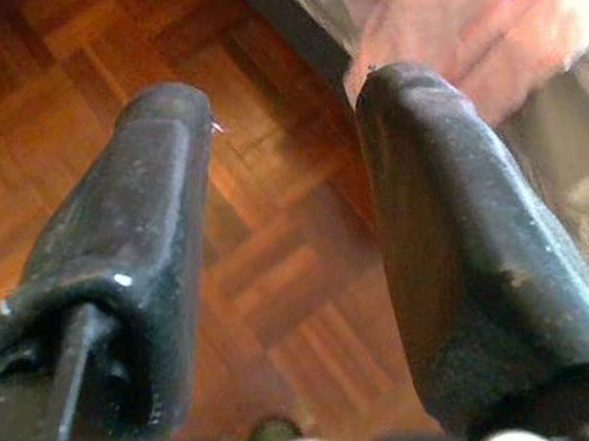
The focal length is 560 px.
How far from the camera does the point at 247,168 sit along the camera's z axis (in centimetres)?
79.8

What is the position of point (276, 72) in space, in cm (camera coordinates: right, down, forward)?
(-3.0, -22.8, 83.0)

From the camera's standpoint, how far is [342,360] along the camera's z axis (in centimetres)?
74.2

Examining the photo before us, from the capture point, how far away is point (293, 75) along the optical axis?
0.829 m

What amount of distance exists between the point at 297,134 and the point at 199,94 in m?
0.730

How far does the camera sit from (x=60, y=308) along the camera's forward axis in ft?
0.223

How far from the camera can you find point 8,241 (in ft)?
2.555

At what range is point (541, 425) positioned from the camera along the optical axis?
0.077m

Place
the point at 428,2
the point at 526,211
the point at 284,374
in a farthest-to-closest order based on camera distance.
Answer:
the point at 284,374, the point at 428,2, the point at 526,211

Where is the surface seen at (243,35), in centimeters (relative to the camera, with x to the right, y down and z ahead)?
(-8.3, -29.2, 84.2)

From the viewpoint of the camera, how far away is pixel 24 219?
78.8 cm

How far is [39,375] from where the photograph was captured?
0.067 m

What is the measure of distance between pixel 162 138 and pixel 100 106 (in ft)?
2.698

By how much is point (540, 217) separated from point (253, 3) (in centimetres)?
80.5

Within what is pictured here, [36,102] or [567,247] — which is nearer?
[567,247]

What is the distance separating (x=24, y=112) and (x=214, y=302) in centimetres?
42.2

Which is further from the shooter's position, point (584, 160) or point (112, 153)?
point (584, 160)

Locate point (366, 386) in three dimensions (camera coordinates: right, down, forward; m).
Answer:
(0.091, 0.215, 0.735)

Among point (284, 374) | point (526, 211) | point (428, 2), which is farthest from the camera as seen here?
point (284, 374)

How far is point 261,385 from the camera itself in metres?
0.737

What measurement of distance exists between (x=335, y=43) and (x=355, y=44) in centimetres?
6.4

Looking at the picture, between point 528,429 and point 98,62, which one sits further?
point 98,62

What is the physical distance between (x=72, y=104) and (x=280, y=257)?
401 millimetres
